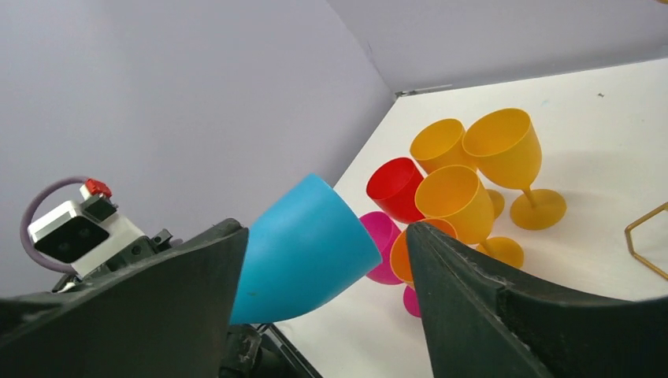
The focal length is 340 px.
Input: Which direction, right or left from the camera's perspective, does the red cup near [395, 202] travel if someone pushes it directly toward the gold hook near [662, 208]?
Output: right
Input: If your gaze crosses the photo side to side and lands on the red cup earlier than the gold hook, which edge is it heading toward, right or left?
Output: right
